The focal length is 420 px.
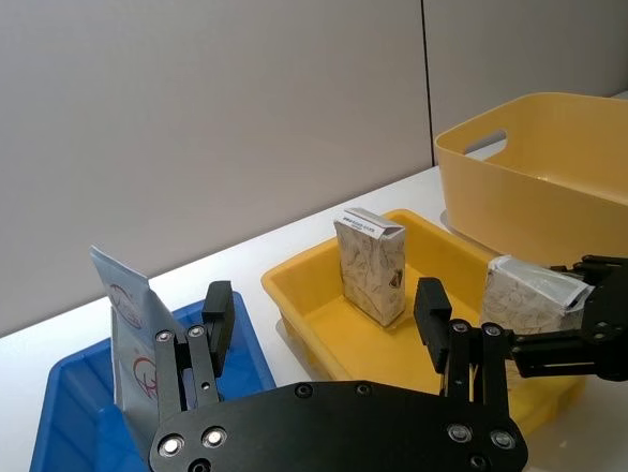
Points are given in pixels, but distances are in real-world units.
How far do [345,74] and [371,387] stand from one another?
52.8 centimetres

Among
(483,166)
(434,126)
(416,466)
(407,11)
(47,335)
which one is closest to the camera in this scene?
(416,466)

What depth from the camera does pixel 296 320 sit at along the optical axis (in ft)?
1.194

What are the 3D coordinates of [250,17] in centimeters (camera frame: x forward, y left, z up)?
(48.8, 7.4, 25.2)

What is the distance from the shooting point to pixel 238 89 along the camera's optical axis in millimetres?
518

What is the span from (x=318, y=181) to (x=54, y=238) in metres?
0.354

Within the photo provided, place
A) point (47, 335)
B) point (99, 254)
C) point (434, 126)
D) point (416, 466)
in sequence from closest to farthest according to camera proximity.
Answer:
point (416, 466), point (99, 254), point (47, 335), point (434, 126)

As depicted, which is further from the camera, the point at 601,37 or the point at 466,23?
the point at 601,37

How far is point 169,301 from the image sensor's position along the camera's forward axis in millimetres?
529

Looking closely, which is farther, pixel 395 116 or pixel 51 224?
pixel 395 116

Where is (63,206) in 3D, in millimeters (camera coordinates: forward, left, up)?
(478, 287, 34)

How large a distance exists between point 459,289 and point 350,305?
11.4 centimetres

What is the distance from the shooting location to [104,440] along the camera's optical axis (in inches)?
14.95

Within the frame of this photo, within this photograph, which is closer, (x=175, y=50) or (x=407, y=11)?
(x=175, y=50)

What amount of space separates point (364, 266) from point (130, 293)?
0.694ft

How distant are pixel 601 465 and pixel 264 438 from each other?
0.302 m

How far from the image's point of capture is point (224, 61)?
496mm

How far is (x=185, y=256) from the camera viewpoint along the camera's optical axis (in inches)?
22.77

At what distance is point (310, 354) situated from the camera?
377mm

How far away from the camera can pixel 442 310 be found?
0.165 m

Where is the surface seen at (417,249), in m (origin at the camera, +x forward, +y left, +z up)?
(0.470, -0.115, -0.015)

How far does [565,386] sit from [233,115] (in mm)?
445

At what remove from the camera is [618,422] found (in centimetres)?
31.6
